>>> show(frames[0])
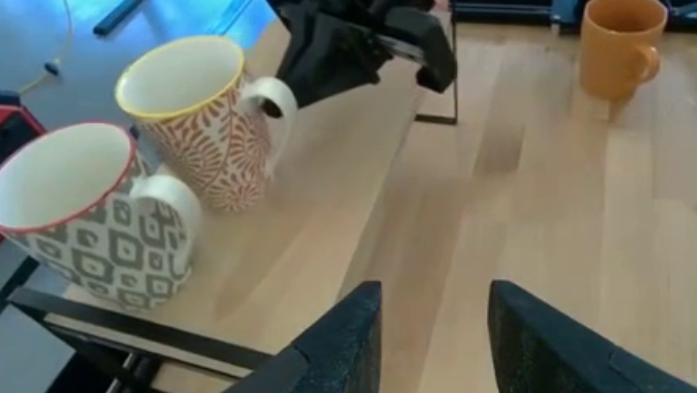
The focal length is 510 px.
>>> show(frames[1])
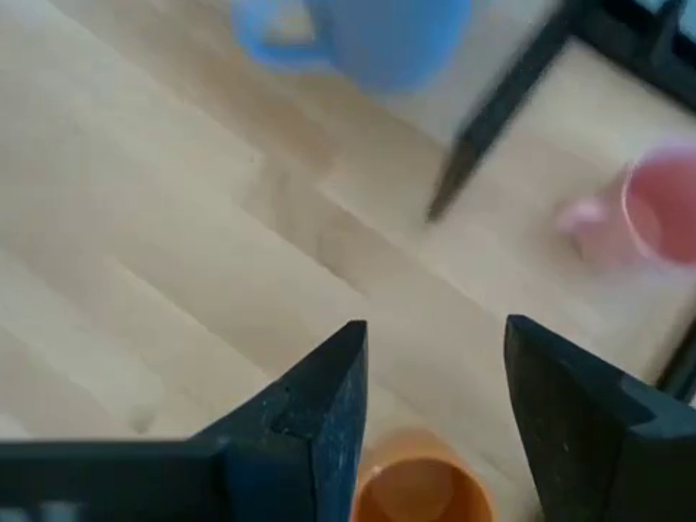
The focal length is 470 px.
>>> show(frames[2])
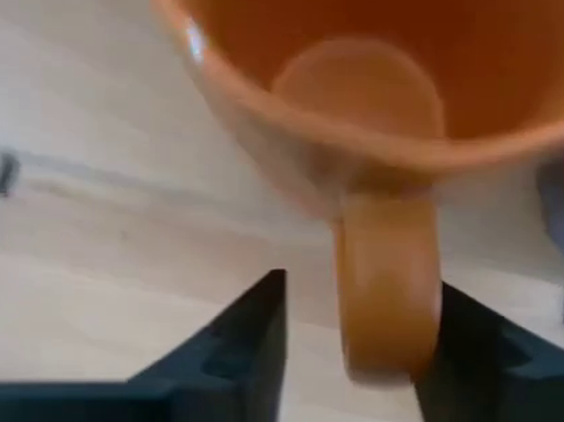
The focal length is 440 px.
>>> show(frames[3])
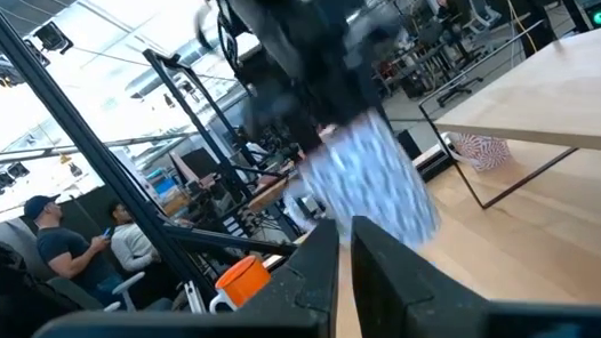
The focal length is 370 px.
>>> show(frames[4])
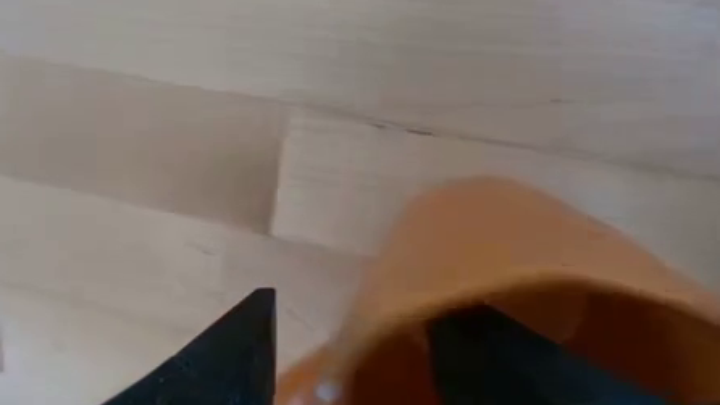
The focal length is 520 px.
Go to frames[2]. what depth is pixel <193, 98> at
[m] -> 0.159 m
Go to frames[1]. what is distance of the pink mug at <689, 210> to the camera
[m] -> 0.323 m
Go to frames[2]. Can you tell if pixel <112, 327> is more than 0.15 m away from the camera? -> yep
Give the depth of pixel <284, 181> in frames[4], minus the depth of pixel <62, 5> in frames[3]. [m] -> -2.388 m
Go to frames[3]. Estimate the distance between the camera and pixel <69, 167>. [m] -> 3.801 m
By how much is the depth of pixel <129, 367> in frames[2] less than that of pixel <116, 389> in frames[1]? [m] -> 0.103 m
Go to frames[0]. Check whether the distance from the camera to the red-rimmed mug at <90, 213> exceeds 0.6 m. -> nope
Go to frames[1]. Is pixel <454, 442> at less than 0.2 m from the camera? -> nope
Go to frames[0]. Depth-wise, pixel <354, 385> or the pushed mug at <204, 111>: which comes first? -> pixel <354, 385>
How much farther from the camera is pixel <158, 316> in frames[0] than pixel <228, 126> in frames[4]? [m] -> 0.165 m
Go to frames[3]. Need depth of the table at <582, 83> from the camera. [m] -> 0.315 m
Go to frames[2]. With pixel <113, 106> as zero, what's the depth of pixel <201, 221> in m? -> 0.142 m
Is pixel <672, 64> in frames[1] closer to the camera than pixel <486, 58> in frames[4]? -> nope
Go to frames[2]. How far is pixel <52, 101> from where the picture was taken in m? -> 0.162 m
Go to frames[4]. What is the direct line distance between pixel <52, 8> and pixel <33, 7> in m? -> 0.008 m
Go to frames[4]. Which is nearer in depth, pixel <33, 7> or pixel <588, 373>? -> pixel <588, 373>
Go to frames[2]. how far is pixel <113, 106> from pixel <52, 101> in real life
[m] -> 0.023 m
